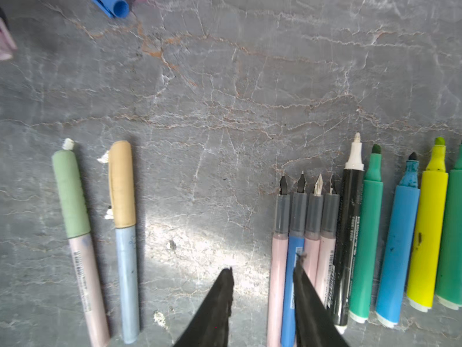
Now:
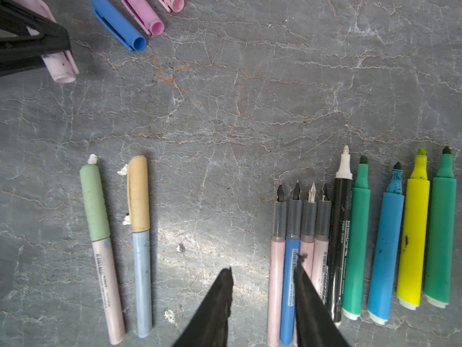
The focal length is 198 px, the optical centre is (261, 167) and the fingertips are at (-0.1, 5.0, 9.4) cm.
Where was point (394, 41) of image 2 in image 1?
[413, 15]
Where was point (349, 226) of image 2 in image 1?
[359, 222]
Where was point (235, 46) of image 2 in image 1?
[233, 16]
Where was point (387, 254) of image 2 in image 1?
[399, 253]
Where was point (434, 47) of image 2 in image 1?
[457, 24]
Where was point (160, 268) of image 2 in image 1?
[148, 267]
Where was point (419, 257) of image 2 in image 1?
[433, 256]
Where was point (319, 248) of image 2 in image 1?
[325, 246]
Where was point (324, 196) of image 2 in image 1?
[332, 189]
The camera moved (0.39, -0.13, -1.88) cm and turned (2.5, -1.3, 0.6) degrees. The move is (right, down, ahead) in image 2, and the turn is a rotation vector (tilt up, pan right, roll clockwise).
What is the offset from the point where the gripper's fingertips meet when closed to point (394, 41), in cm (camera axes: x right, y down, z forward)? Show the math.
In image 1: (413, 15)
Lens distortion: small
Corrected for the turn = (413, 15) rotated by (-2.5, 1.3, -0.6) degrees = (414, 24)
Parallax in x = 414 - 394 = 20 px
Pixels from centre = 414 - 261 = 153 px
Depth = (focal length * move right - pixels from centre * move ahead) / parallax = (198 * 0.39 - 153 * (-1.88)) / 20 = (77.22 - (-287.64)) / 20 = 364.86 / 20 = 18.2 cm
Right of the camera ~ 12.2 cm
Down from the camera ~ -10.9 cm
From the fingertips = (right, down, depth) - fingertips = (12.2, -10.9, 18.2) - (-0.1, 5.0, 9.4) = (12.3, -15.9, 8.8) cm
Between the fingers? no
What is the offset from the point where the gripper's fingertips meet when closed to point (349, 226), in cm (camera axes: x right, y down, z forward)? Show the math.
In image 1: (359, 222)
Lens distortion: small
Corrected for the turn = (359, 222) rotated by (-2.5, 1.3, -0.6) degrees = (367, 231)
Parallax in x = 367 - 349 = 18 px
Pixels from centre = 367 - 261 = 106 px
Depth = (focal length * move right - pixels from centre * move ahead) / parallax = (198 * 0.39 - 106 * (-1.88)) / 18 = (77.22 - (-199.28)) / 18 = 276.5 / 18 = 15.4 cm
Right of the camera ~ 6.8 cm
Down from the camera ~ 4.2 cm
From the fingertips = (right, down, depth) - fingertips = (6.8, 4.2, 15.4) - (-0.1, 5.0, 9.4) = (6.9, -0.8, 6.0) cm
Between the fingers? no
